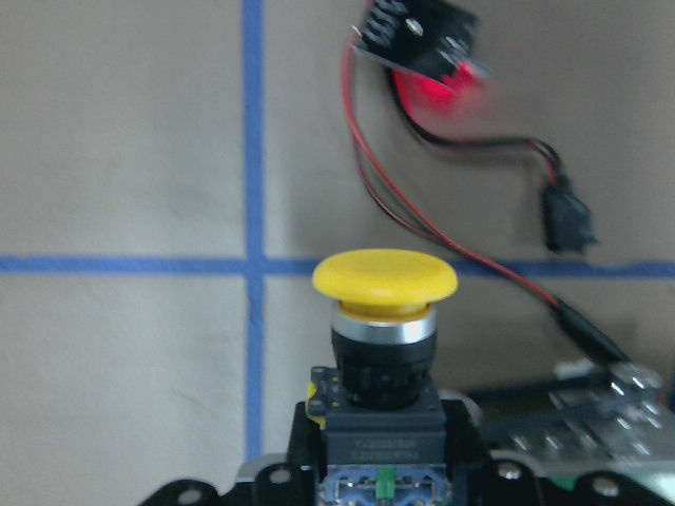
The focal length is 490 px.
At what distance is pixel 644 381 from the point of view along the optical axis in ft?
0.769

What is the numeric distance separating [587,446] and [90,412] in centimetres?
25.2

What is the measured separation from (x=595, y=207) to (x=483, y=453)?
0.593 feet

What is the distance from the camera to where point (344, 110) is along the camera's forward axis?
239mm

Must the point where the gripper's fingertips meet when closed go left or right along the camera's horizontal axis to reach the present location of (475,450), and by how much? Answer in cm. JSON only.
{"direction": "right", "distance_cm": 2.1}

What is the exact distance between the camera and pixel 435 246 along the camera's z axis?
0.838 feet

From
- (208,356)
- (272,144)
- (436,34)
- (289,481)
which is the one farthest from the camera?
(208,356)

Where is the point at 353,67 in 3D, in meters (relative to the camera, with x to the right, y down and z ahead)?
(0.006, -0.090, 0.235)

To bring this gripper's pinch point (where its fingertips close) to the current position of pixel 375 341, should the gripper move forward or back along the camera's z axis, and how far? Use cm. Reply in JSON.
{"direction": "back", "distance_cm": 2.6}

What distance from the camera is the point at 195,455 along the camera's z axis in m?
0.276

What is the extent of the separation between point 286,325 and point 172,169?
3.88 inches

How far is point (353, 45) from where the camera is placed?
21.6 cm

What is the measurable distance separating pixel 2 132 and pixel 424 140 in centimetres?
20.6

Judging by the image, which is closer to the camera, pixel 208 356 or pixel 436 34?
pixel 436 34

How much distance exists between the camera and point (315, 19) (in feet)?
0.754

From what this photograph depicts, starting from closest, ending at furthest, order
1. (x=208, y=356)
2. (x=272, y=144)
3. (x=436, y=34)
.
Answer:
(x=436, y=34) < (x=272, y=144) < (x=208, y=356)

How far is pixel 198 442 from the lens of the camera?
0.274 metres

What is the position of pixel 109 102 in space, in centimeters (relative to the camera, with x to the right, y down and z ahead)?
(-11.1, -7.3, 23.5)

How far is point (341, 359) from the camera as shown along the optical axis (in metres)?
0.142

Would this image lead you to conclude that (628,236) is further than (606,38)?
Yes

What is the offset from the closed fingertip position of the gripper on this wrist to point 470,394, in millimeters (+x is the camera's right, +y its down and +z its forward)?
(48, 8, 68)

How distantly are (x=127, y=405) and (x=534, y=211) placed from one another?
24.2cm

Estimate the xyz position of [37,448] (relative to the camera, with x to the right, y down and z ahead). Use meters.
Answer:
(-0.169, 0.108, 0.272)

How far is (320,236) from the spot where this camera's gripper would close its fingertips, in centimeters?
11.6

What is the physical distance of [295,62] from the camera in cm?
23.4

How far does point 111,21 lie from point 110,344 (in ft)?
0.527

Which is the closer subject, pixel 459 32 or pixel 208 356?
pixel 459 32
